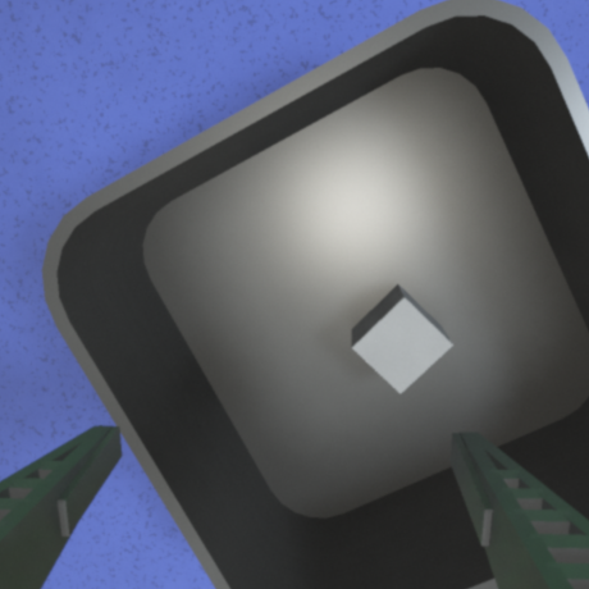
* **distance from camera to the bin at (311, 249):** 26 centimetres
* **distance between the bin at (311, 249) and pixel (516, 192):** 9 centimetres
* **closer one (pixel (197, 208), pixel (59, 307)):** pixel (59, 307)
* **depth at pixel (516, 192):** 24 centimetres
* **depth to the block at (400, 339):** 23 centimetres
* **est. distance pixel (202, 83) to the block at (400, 339):** 14 centimetres
